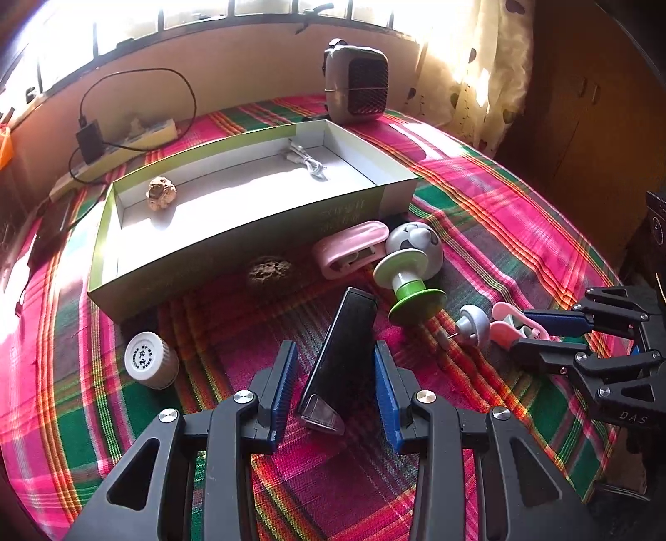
how far away is the pink holder at (352, 249) from the camera in this shot
Use m.
Answer:
0.145m
Estimate how far from the lens the small white jar at (150, 364) is. Use m.
Answer:
0.096m
What's nearer the camera in this picture, pixel (176, 202) or the dark pitted ball at (268, 271)?
Answer:
The dark pitted ball at (268, 271)
Estimate the true distance between the long black case at (345, 354) and the dark pitted ball at (268, 271). Use m.
Answer:
0.057m
